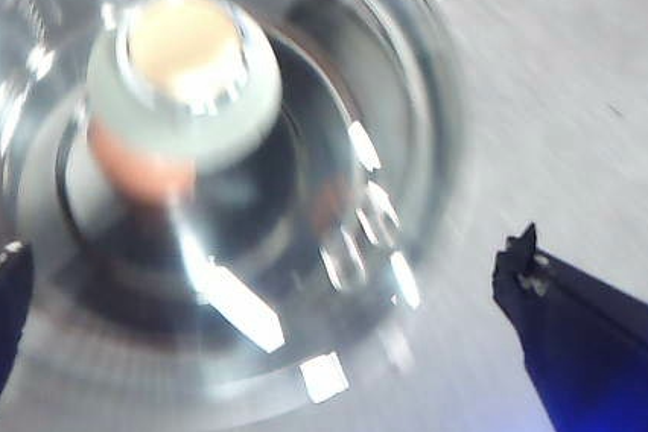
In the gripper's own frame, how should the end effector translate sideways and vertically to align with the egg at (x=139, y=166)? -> 2.0 inches left and 1.5 inches down
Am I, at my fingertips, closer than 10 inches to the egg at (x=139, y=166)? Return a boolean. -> True
